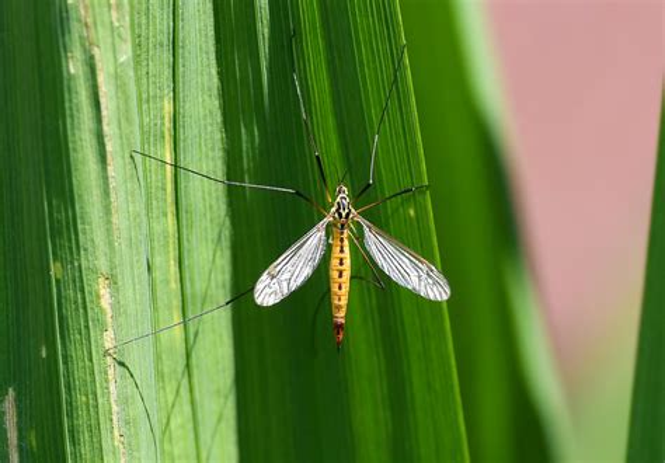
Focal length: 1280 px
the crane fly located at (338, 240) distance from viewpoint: 14.8 centimeters.
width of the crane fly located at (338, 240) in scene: 3.5 centimeters.
